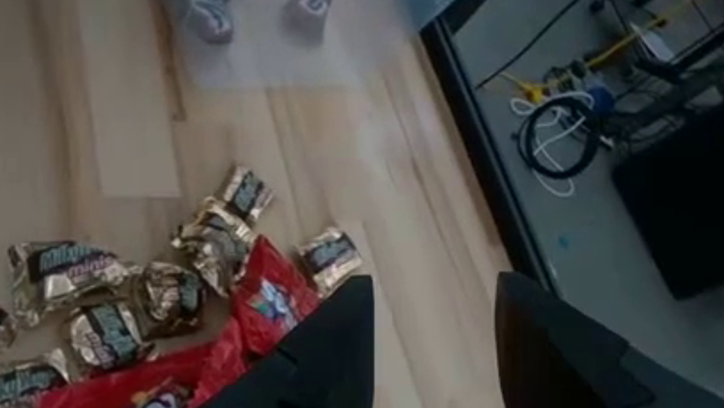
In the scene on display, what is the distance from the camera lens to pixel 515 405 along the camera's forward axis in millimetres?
91

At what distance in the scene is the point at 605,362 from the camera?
69 millimetres

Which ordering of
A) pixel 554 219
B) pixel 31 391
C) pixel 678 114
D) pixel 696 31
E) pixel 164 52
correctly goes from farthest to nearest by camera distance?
pixel 696 31 > pixel 678 114 > pixel 554 219 > pixel 164 52 > pixel 31 391

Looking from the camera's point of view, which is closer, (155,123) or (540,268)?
(155,123)

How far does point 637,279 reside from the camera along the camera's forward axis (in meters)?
2.185

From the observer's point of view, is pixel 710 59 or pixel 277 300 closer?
pixel 277 300

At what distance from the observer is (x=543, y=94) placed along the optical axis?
2393 mm

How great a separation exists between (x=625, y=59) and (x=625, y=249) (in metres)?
1.149

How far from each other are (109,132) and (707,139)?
2.322 metres

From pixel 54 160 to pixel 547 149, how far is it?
2060 millimetres

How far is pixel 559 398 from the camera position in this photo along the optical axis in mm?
74

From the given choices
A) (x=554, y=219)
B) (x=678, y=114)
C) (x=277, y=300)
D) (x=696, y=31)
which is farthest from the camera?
(x=696, y=31)

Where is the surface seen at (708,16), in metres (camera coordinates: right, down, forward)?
(2.272, -1.225, 3.708)

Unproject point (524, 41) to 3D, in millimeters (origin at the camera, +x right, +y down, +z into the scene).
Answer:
(733, -732, 2584)

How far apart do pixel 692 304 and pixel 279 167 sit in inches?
96.50

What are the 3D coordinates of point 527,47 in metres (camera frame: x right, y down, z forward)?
(0.750, -0.709, 2.587)

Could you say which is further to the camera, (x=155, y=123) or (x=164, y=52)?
(x=164, y=52)

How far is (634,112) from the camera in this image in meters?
2.596

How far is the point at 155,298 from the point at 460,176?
272mm

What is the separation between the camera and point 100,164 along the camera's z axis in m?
0.304

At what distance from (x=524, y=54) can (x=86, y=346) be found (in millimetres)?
2537

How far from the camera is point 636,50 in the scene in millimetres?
2870

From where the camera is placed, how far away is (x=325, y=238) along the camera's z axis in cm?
35.4
